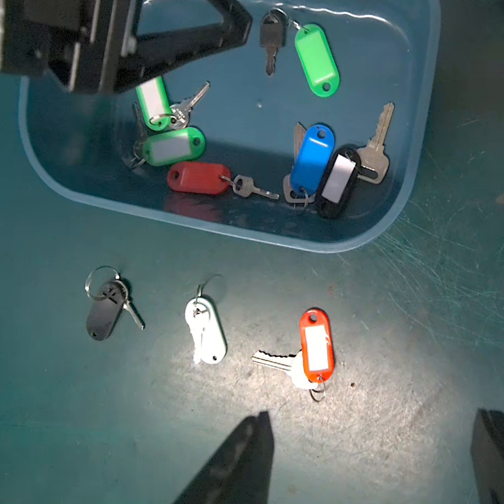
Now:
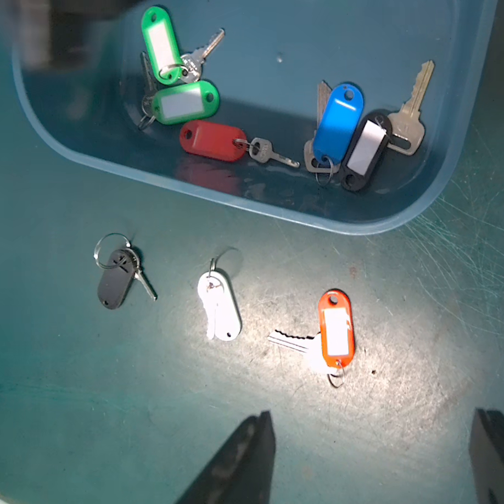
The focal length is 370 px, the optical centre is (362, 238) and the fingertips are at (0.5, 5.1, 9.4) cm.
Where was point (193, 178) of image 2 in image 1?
[181, 210]
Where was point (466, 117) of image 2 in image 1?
[419, 145]
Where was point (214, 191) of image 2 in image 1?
[201, 221]
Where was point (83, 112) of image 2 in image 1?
[78, 156]
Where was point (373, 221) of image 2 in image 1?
[345, 240]
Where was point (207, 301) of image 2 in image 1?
[194, 326]
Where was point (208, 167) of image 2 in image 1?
[194, 202]
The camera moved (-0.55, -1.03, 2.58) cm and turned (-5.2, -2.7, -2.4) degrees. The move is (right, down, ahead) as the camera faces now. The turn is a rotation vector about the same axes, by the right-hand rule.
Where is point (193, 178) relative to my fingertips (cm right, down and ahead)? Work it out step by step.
Match in image 1: (181, 210)
Lens distortion: small
Without the rotation = (181, 210) rotated by (5.2, 2.7, 2.4) degrees = (202, 170)
Disparity in x = 202 − 193 = 9 px, too small to triangulate
Estimated depth ≈ 20.2 cm
Right of the camera ≈ -9.2 cm
Down from the camera ≈ -3.1 cm
From the fingertips = (right, down, depth) − fingertips = (-9.2, -3.1, 20.2) − (0.5, 5.1, 9.4) = (-9.7, -8.2, 10.8) cm
If I closed now, would that point be between the fingertips? no
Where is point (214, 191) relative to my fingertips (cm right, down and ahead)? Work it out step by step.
Match in image 1: (201, 221)
Lens distortion: small, but non-square pixels can throw off triangulation
Estimated depth ≈ 18.6 cm
Right of the camera ≈ -7.4 cm
Down from the camera ≈ -2.2 cm
From the fingertips = (right, down, depth) − fingertips = (-7.4, -2.2, 18.6) − (0.5, 5.1, 9.4) = (-7.9, -7.3, 9.2) cm
If I closed now, would that point be between the fingertips? no
